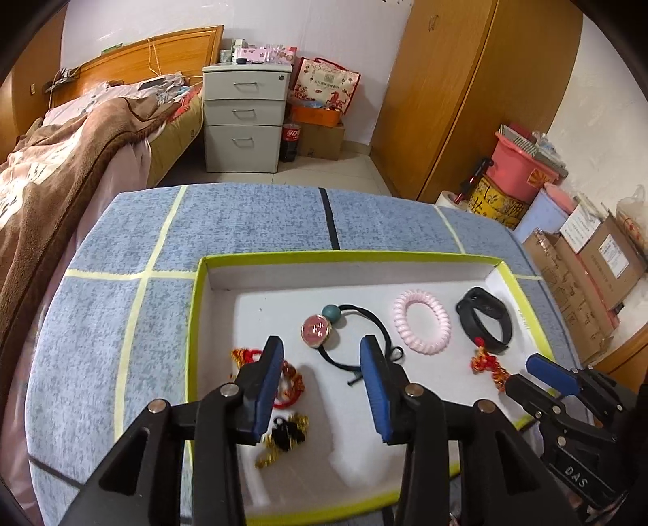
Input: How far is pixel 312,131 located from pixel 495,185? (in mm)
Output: 1004 mm
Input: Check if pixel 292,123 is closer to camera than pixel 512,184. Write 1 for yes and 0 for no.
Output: 0
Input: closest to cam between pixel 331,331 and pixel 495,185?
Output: Pixel 331,331
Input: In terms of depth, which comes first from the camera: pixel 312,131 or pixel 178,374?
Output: Pixel 178,374
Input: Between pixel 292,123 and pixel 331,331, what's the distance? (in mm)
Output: 1349 mm
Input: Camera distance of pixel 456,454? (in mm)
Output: 118 mm
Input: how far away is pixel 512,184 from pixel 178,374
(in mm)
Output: 1115 mm
